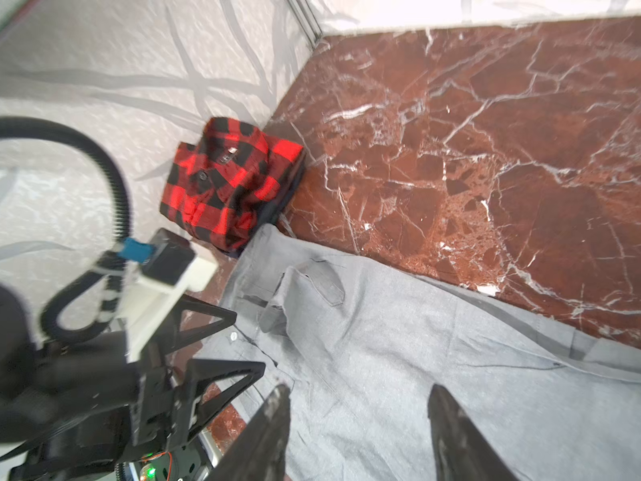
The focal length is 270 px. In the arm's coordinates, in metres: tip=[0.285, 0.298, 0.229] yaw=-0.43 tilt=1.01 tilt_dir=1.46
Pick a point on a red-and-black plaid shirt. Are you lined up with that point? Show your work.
Red-and-black plaid shirt: pixel (233, 172)
Going straight down, the gripper lands at: (450, 391)
Gap right in the picture ~ -0.287 m
Gap up in the picture ~ 0.304 m
Picture right, in the arm's axes = (cos(yaw), sin(yaw)) = (cos(-0.43), sin(-0.43)) = (0.909, -0.417)
Picture up, in the arm's axes = (-sin(yaw), cos(yaw)) = (0.417, 0.909)
Move = gap right * picture right + gap up * picture up = -0.287 * (0.909, -0.417) + 0.304 * (0.417, 0.909) = (-0.134, 0.396) m
Target = tip + move = (0.285, 0.298) + (-0.134, 0.396) = (0.151, 0.694) m
Distance to move = sqrt((-0.134)**2 + 0.396**2) = 0.418 m
Lined up (within 0.02 m)? 0.418 >= 0.02, so no
